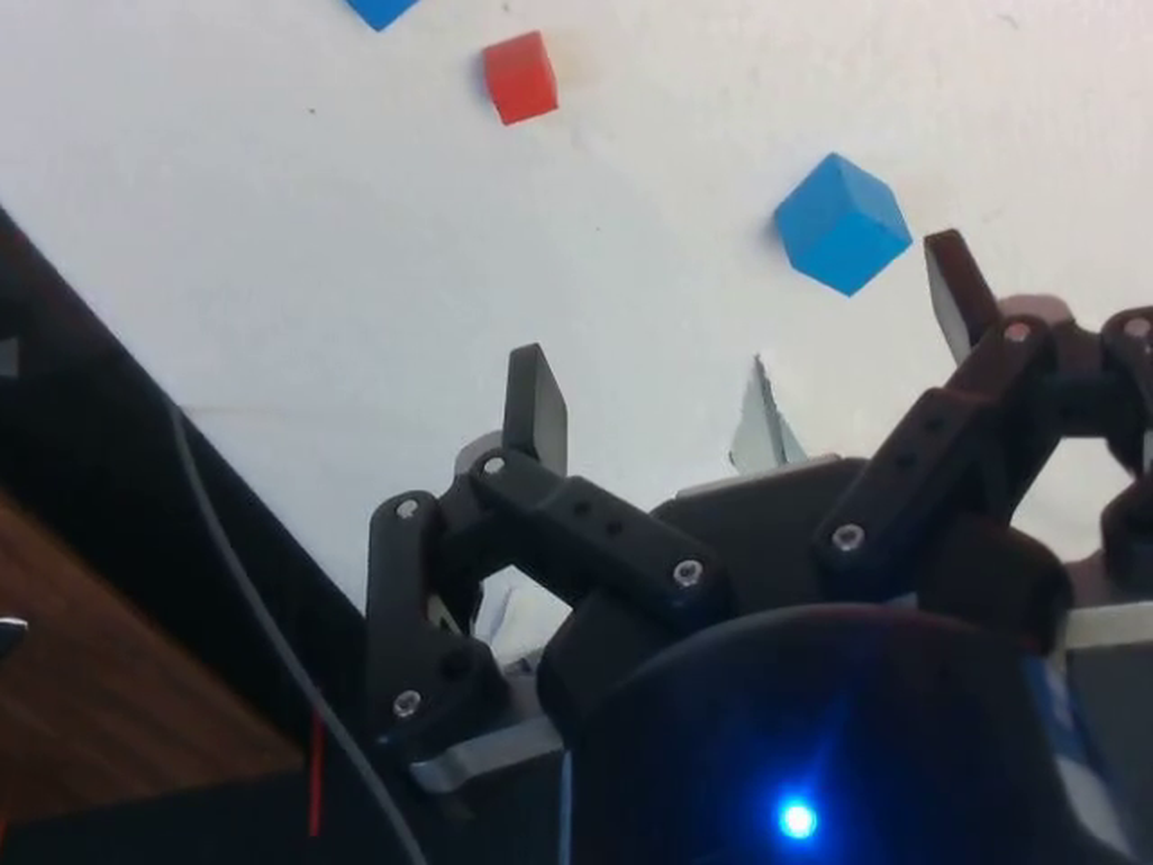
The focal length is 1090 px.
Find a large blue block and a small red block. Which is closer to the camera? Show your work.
Large blue block: at (842, 226), depth ≈ 59.8 cm
Small red block: at (517, 71), depth ≈ 53.0 cm
Depths: 53.0 < 59.8
Closer to the camera: small red block
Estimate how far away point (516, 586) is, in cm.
95.2
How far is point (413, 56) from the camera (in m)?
0.549
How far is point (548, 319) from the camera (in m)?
0.703
